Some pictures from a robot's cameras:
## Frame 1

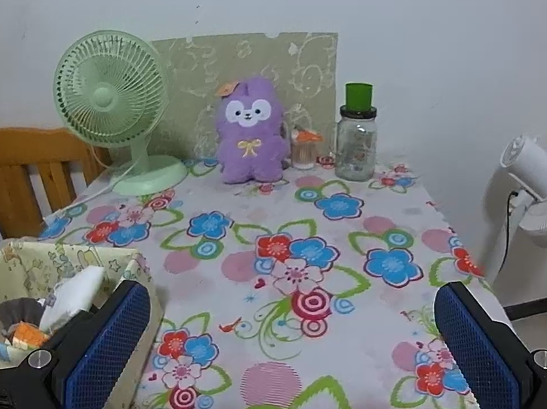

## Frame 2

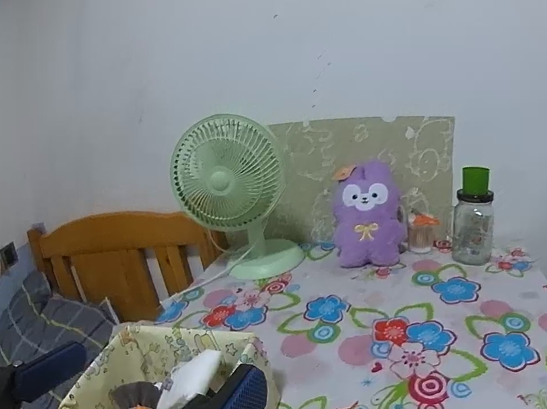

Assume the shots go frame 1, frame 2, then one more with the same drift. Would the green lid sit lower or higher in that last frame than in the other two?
lower
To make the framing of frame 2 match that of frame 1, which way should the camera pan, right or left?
right
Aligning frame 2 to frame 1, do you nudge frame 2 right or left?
left
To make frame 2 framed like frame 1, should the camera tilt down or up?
down
